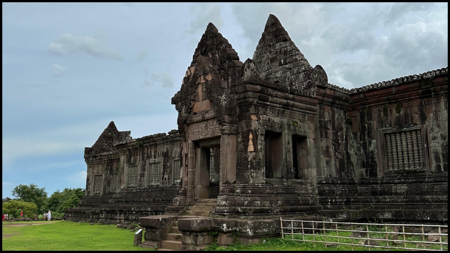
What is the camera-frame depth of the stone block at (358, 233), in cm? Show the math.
Edges: (352, 232), (366, 232)
True size parallel to the image plane ≈ 35.9 cm
Size in the image = 366 - 352 = 14 px
Focal length ≈ 410 px
Depth = focal length · true size / size in the image = 410 · 35.9 / 14 = 1051.4 cm
